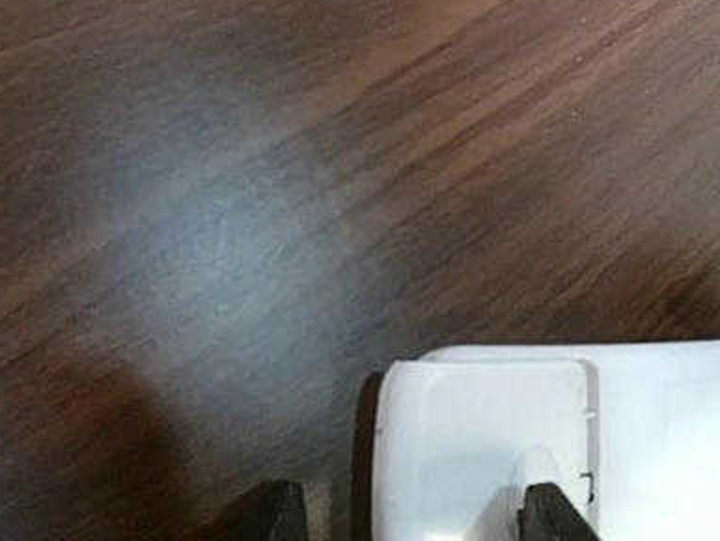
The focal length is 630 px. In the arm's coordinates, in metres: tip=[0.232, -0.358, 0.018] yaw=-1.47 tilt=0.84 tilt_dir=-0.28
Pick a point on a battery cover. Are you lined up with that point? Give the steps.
Battery cover: at (476, 469)
Going straight down, the gripper lands at: (414, 511)
Gap right in the picture ~ 0.009 m
Gap up in the picture ~ 0.007 m
Picture right, in the arm's axes = (cos(yaw), sin(yaw)) = (cos(-1.47), sin(-1.47)) = (0.101, -0.995)
Picture up, in the arm's axes = (-sin(yaw), cos(yaw)) = (0.995, 0.101)
Move = gap right * picture right + gap up * picture up = 0.009 * (0.101, -0.995) + 0.007 * (0.995, 0.101) = (0.008, -0.008) m
Target = tip + move = (0.232, -0.358) + (0.008, -0.008) = (0.240, -0.366) m
Length of the move = sqrt(0.008**2 + (-0.008)**2) = 0.011 m
Lined up (within 0.02 m)? 0.011 < 0.02, so yes
